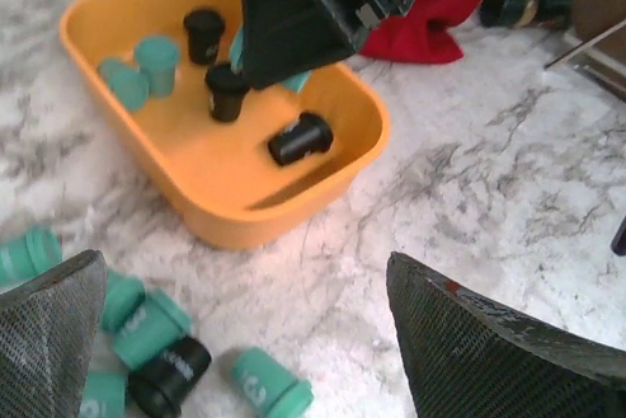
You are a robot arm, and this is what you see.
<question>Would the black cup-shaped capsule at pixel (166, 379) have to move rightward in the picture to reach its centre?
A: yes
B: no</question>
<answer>A: yes</answer>
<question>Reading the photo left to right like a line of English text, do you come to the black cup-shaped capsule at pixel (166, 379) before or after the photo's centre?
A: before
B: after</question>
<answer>A: before</answer>
